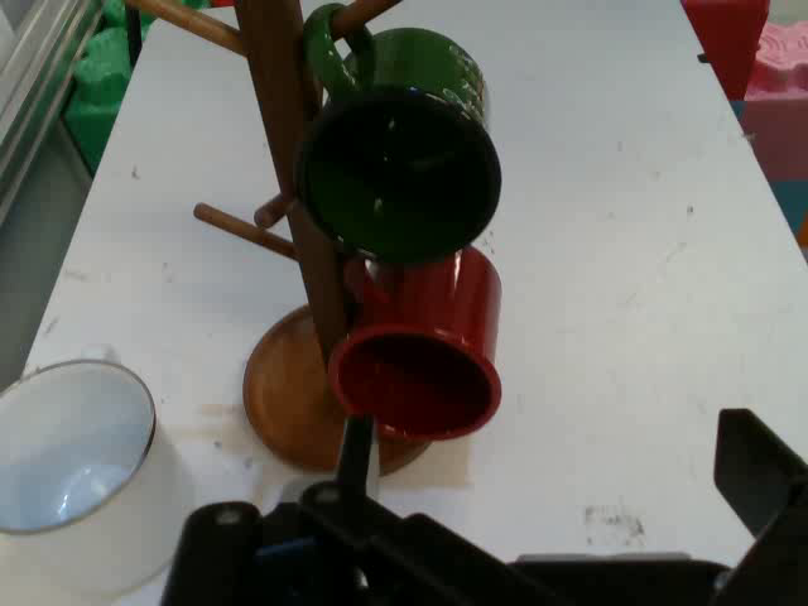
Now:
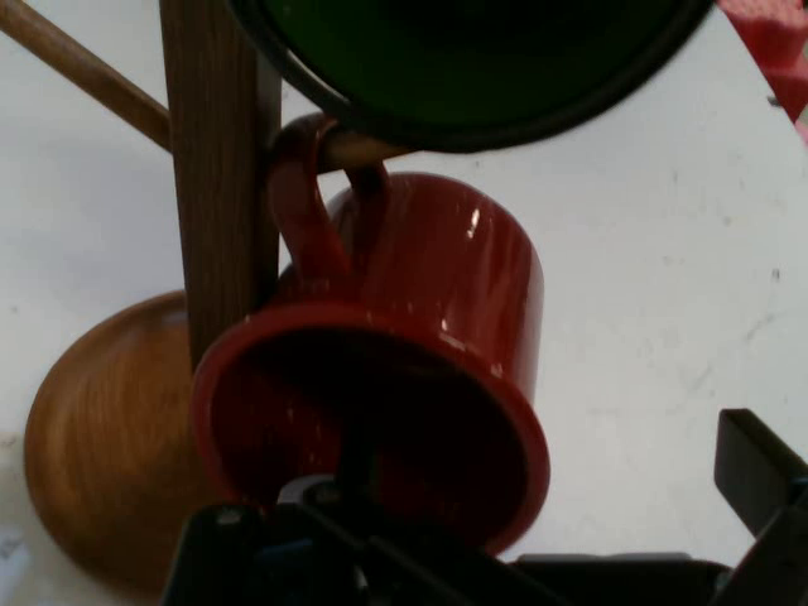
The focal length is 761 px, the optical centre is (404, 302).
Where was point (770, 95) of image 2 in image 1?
[700, 52]
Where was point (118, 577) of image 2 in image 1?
[308, 465]
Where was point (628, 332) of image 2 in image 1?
[584, 274]
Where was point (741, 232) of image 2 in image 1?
[667, 181]
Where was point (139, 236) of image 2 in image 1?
[267, 272]
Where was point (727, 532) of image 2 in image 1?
[644, 389]
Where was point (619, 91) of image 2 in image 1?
[472, 233]
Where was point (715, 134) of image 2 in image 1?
[652, 100]
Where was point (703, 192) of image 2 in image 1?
[641, 154]
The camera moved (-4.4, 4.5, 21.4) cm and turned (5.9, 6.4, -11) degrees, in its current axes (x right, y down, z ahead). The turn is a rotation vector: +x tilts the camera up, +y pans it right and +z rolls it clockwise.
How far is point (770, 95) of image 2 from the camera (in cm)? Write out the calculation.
Match in image 1: (700, 52)
Lens distortion: small
With the camera's turn undone = (700, 52) rotated by (-5.9, -6.4, 11) degrees = (632, 192)
Parallax in x = 632 - 770 = -138 px
Pixels from centre = 632 - 404 = 228 px
Depth = (focal length * move right - pixels from centre * move ahead) / parallax = (761 * (-4.4) - 228 * 21.4) / (-138) = (-3348.4 - 4879.2) / (-138) = -8227.6 / (-138) = 59.6 cm
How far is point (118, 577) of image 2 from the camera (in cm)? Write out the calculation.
Match in image 1: (308, 465)
Lens distortion: small
With the camera's turn undone = (308, 465) rotated by (-5.9, -6.4, 11) degrees = (178, 522)
Parallax in x = 178 - 118 = 60 px
Pixels from centre = 178 - 404 = -226 px
Depth = (focal length * move right - pixels from centre * move ahead) / parallax = (761 * (-4.4) - (-226) * 21.4) / 60 = (-3348.4 - (-4836.4)) / 60 = 1488 / 60 = 24.8 cm
